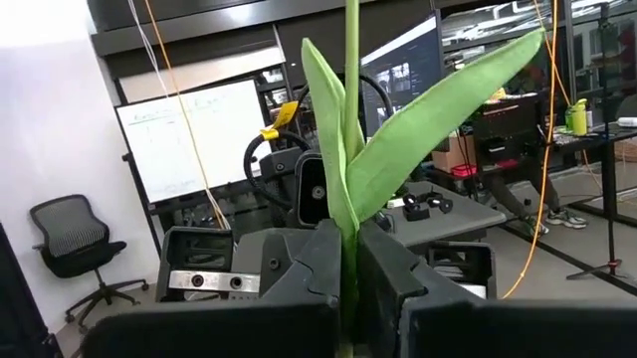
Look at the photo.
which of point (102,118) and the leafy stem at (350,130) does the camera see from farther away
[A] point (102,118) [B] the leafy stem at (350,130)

A

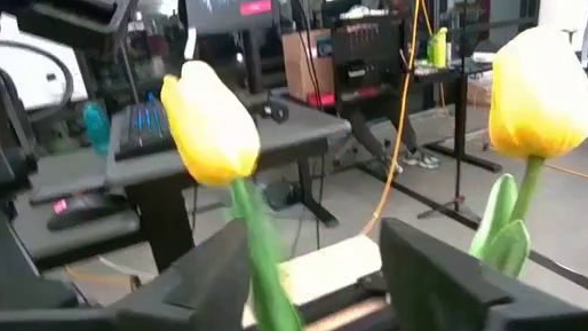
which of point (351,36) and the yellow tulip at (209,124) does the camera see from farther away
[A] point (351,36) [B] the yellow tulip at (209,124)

A

